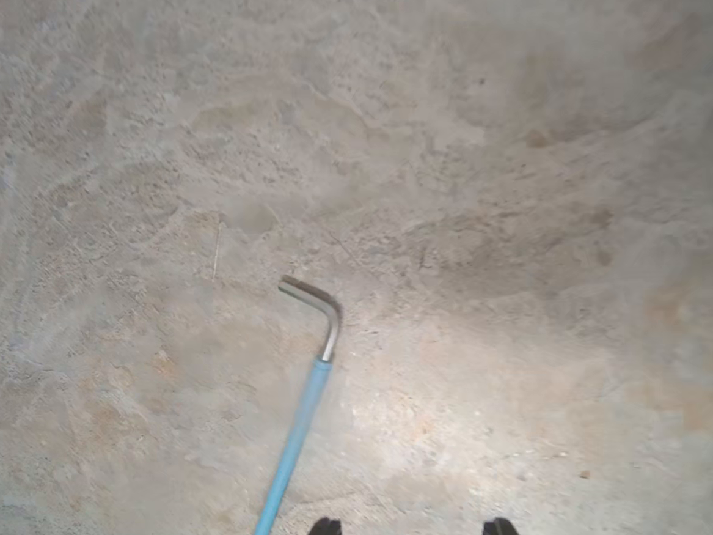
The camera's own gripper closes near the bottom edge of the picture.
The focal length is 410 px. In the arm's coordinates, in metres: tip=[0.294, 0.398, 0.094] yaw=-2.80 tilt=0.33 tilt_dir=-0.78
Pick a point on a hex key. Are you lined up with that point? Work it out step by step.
Hex key: at (299, 423)
Where the gripper would land: (443, 397)
Offset right in the image ~ -0.060 m
Offset up in the image ~ -0.014 m
Image right, in the arm's axes = (cos(yaw), sin(yaw)) = (cos(-2.80), sin(-2.80)) = (-0.942, -0.335)
Image up, in the arm's axes = (-sin(yaw), cos(yaw)) = (0.335, -0.942)
Move = offset right * image right + offset up * image up = -0.060 * (-0.942, -0.335) + (-0.014) * (0.335, -0.942) = (0.052, 0.033) m
New position = tip + move = (0.294, 0.398) + (0.052, 0.033) = (0.346, 0.431) m
Length of the move = sqrt(0.052**2 + 0.033**2) = 0.062 m
Lined up (within 0.02 m)? 0.062 >= 0.02, so no
